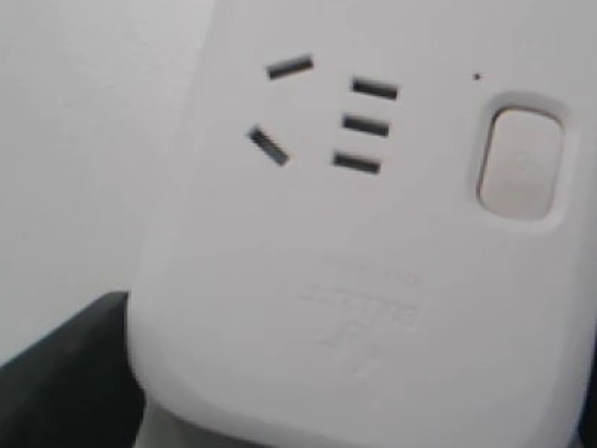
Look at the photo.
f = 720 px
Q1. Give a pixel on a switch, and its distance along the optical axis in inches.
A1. (521, 162), 4.3 inches

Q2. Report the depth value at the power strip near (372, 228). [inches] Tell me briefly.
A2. The estimated depth of the power strip near (372, 228) from the camera is 4.2 inches.

